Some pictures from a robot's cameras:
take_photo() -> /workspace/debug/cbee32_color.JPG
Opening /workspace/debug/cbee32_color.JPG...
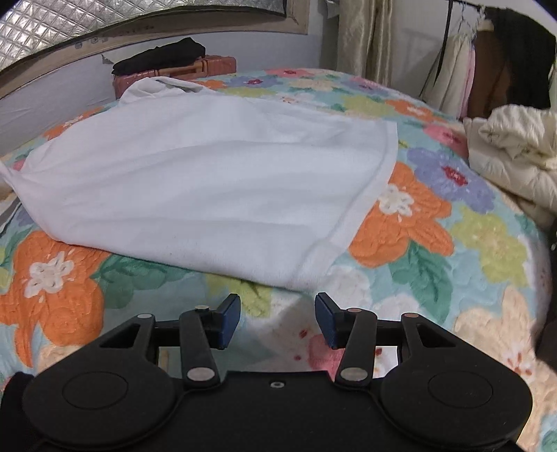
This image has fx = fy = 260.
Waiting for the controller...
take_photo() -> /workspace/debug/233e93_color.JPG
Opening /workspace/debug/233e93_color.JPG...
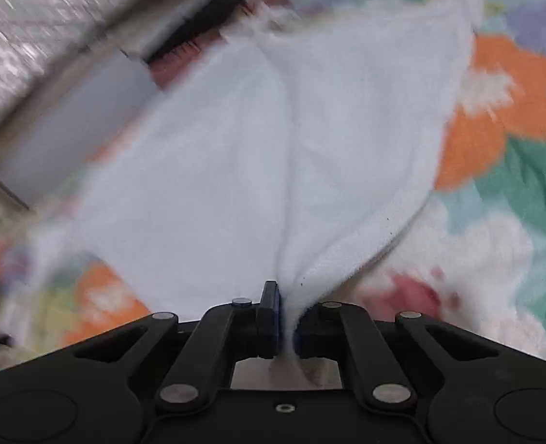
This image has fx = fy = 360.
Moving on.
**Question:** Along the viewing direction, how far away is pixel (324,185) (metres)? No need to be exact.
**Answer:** Depth: 0.21 m.

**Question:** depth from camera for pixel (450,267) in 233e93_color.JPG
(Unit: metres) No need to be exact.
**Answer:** The camera is 0.15 m from pixel (450,267) in 233e93_color.JPG.

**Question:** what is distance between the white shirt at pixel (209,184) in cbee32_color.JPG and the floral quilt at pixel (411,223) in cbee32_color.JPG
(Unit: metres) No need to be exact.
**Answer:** Around 0.20 m.

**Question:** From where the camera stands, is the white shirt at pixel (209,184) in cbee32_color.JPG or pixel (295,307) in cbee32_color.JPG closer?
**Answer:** Pixel (295,307) in cbee32_color.JPG.

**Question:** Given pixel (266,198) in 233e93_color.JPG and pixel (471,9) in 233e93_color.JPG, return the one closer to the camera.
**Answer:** That would be pixel (266,198) in 233e93_color.JPG.

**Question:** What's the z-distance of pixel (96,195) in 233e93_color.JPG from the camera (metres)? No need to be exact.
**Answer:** It's 0.52 m away.

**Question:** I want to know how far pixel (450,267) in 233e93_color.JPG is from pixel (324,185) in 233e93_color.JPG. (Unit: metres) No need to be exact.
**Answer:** ~0.09 m

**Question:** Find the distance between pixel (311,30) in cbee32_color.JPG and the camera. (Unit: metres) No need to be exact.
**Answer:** 1.07 m.

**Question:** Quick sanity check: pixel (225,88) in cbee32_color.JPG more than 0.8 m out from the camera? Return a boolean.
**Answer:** False

